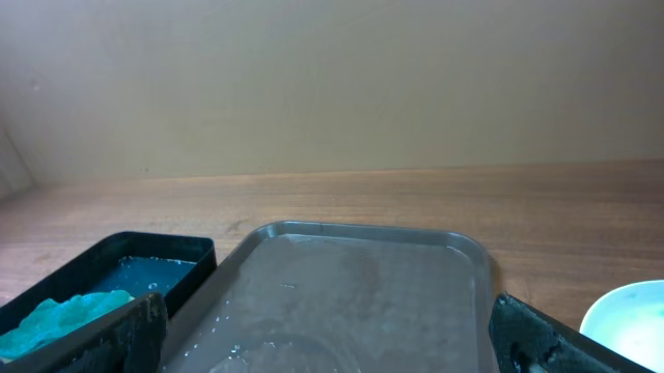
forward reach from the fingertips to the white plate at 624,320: 10.1 cm
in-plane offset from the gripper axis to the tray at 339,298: right 1.0 cm, then down 18.0 cm
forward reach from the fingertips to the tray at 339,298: 19.5 cm
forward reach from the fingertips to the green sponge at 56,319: 17.4 cm
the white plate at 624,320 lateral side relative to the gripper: right
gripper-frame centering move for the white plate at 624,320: right 20.4 cm, then down 11.1 cm
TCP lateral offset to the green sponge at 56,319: left 27.4 cm
